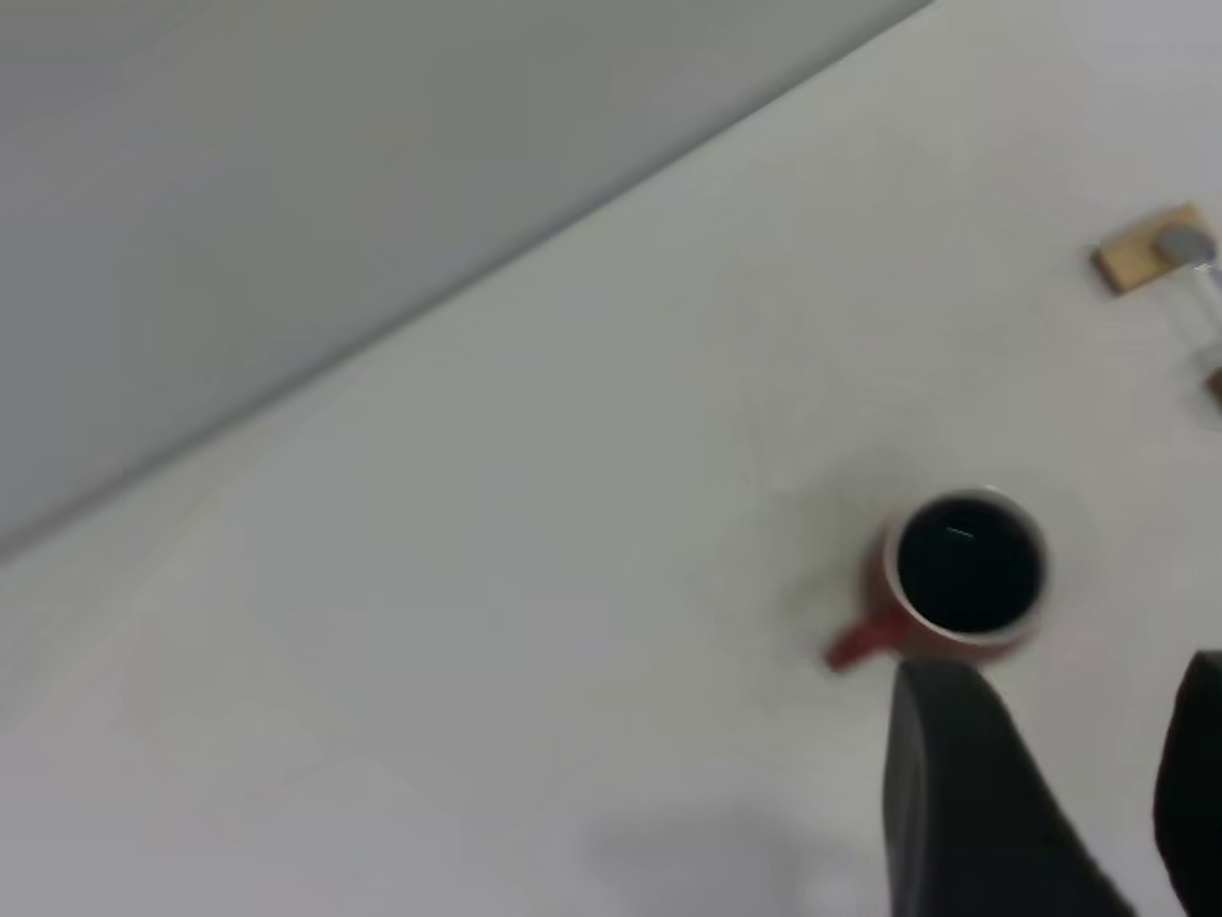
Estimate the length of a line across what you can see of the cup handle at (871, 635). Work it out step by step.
Physical span ≈ 4.3 cm
Edge pixels: (826, 658), (900, 622)
Span in the image = √((900 − 826)² + (658 − 622)²) = 82 px
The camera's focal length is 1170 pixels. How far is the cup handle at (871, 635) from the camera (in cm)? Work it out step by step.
Depth = focal length × physical span ÷ span in the image = 1170 × 4.3 ÷ 82 = 61.4 cm
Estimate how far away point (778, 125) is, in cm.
76.0
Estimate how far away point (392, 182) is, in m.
0.643
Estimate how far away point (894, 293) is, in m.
0.715
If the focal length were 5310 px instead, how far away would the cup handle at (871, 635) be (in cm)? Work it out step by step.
Depth = focal length × physical span ÷ span in the image = 5310 × 4.3 ÷ 82 = 278.5 cm
